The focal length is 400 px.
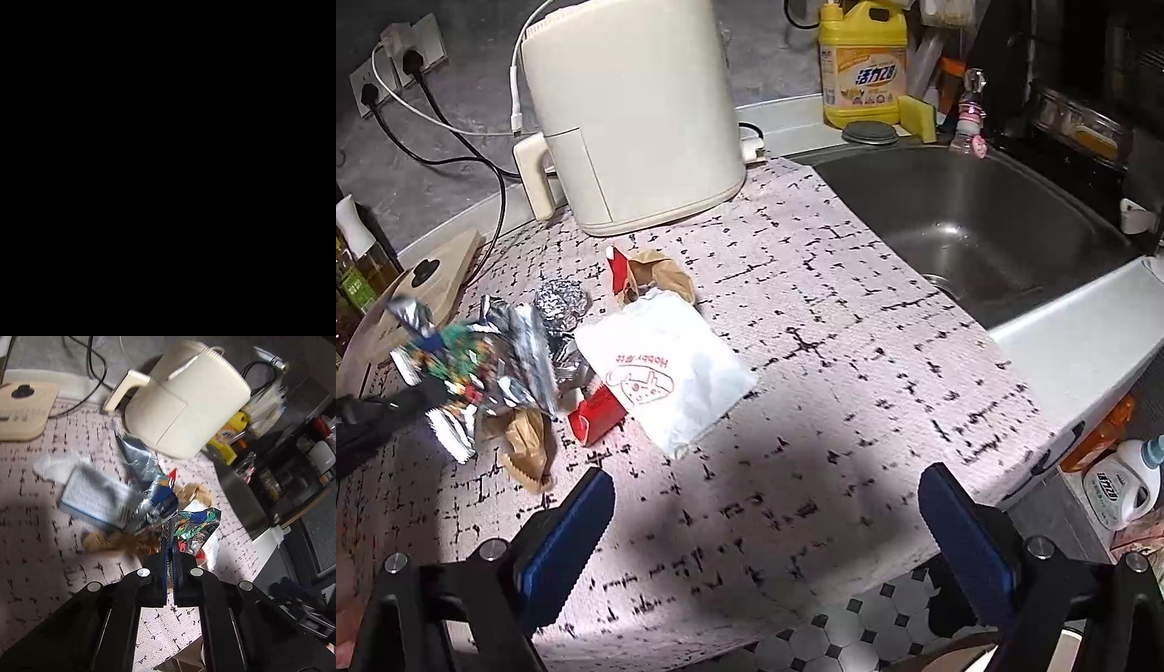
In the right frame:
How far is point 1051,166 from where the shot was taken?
386mm

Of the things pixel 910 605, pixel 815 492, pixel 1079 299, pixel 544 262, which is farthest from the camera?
pixel 910 605

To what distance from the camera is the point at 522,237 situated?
18.51 inches

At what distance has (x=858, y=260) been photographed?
316 millimetres

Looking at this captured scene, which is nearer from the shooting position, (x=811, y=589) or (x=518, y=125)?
(x=811, y=589)

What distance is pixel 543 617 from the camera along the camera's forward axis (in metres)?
0.062

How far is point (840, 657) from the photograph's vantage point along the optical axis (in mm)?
738

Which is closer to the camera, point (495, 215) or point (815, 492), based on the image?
point (815, 492)

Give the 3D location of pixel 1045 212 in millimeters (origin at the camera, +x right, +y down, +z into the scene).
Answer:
(388, -169, 398)

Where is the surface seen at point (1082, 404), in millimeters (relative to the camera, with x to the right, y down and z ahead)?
(226, 44, 196)

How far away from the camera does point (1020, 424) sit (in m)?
0.196

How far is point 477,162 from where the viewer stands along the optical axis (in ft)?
1.484

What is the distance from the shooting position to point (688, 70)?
0.964 ft

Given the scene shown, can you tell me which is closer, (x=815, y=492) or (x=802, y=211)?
(x=815, y=492)

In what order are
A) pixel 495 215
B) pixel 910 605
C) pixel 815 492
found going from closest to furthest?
pixel 815 492 → pixel 495 215 → pixel 910 605

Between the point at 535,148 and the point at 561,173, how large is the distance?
7.1 cm

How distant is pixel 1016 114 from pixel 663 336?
58.6 centimetres

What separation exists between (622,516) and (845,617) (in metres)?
0.932

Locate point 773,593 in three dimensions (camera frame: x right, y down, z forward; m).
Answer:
(0.010, 0.127, 0.165)

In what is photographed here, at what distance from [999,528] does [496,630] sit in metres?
0.106

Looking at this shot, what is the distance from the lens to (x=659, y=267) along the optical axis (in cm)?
27.9

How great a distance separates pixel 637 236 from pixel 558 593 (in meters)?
0.369

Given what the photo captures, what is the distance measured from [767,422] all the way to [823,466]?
44 mm
